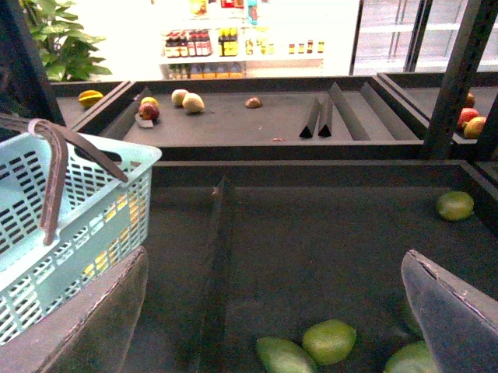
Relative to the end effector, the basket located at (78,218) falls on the left.
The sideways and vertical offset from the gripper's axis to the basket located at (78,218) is 21.5 cm left and 14.6 cm down.
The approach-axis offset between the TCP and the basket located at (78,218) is 22.8 cm.
